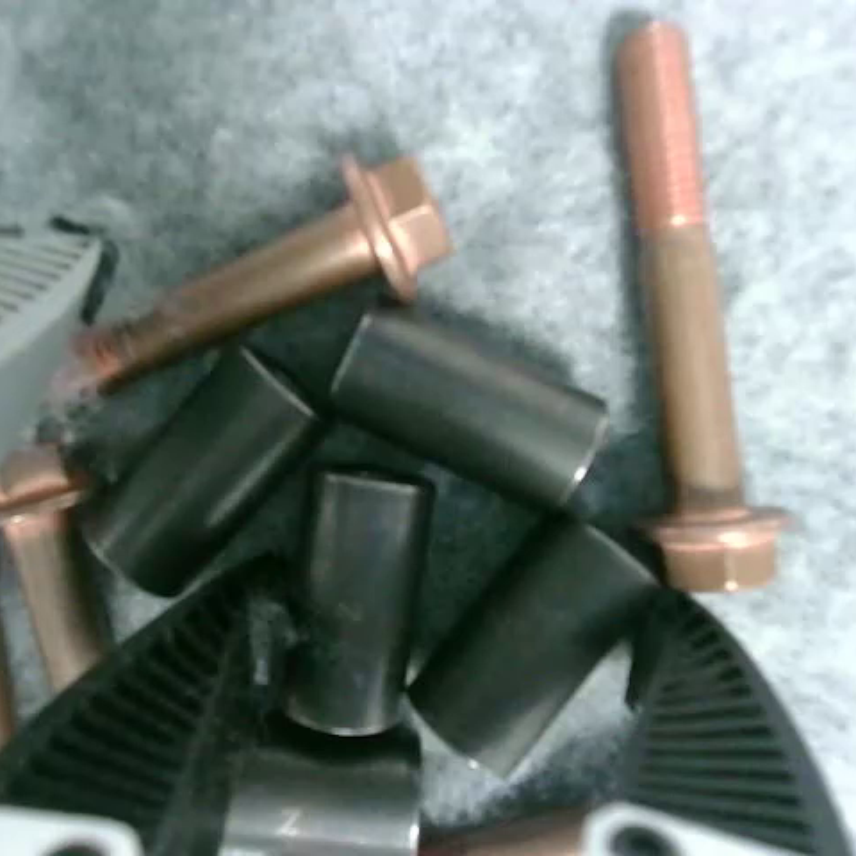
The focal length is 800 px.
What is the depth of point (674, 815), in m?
0.077
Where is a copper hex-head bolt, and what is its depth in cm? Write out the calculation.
Position in the image: (719, 543)
Opposite edges: (617, 51), (731, 589)
Size in the image = √((731 − 617)² + (589 − 51)²) = 550 px
Actual size ≈ 7.9 cm
Depth = focal length × actual size / size in the image = 800 × 7.9 / 550 = 11.5 cm
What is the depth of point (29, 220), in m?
0.134
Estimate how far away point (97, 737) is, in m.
0.087
